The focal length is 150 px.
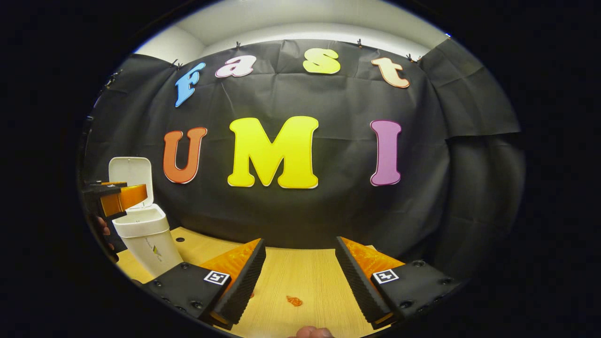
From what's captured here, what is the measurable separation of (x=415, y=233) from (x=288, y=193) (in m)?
0.726

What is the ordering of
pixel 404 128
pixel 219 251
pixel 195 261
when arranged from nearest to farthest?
pixel 195 261, pixel 219 251, pixel 404 128

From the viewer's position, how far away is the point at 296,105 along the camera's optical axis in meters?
0.561

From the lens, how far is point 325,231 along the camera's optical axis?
583 mm

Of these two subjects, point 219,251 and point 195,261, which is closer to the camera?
point 195,261

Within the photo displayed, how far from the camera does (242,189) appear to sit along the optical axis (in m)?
0.547

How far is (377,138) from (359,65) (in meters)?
0.544

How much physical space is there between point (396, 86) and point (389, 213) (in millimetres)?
771

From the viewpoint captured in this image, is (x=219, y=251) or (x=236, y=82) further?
(x=236, y=82)

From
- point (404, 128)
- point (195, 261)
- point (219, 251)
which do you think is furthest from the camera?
point (404, 128)

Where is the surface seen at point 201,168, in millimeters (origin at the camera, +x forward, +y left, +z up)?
(544, 425, 24)

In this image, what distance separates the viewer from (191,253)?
42.4 centimetres

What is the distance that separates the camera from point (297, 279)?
0.399 m

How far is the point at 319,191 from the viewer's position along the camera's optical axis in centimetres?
54.7

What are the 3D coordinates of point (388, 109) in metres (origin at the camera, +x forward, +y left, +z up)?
(0.561, -0.413, 0.340)

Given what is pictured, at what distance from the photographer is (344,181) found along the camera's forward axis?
544mm

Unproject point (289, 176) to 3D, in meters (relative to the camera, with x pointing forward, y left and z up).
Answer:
(0.543, 0.041, -0.014)

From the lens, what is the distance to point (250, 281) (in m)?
0.080

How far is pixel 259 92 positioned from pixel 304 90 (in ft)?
0.654

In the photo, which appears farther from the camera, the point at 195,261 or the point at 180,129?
the point at 180,129

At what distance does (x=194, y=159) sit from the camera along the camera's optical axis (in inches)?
21.39

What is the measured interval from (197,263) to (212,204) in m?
0.303

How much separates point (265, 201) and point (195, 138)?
45.9cm
